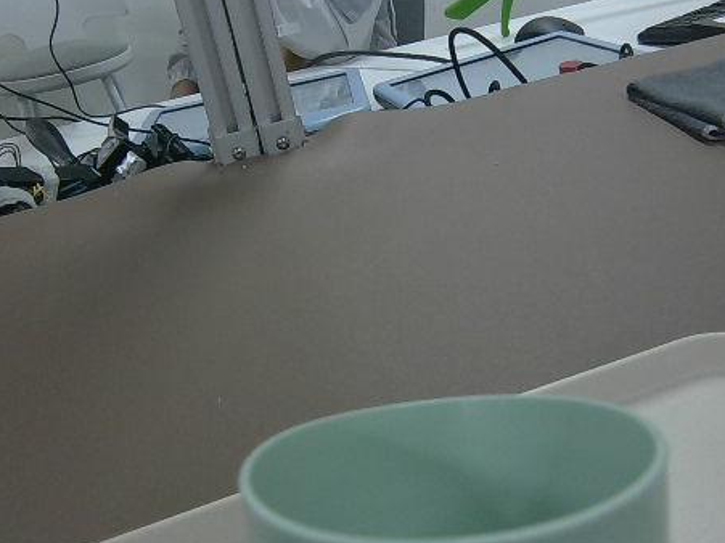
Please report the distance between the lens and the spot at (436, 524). about 191 mm
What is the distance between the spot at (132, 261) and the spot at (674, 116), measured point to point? about 352 mm
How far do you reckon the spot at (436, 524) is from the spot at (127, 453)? about 148 mm
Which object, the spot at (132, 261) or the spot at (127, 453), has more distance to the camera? the spot at (132, 261)
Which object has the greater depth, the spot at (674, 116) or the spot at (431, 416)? the spot at (674, 116)
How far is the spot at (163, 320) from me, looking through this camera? about 376 mm
